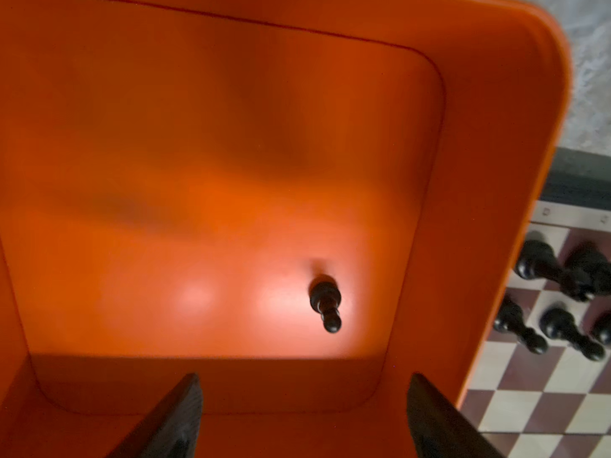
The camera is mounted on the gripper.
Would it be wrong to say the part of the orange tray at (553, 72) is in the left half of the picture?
yes
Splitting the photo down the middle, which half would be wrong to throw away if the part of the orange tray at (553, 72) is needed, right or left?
right
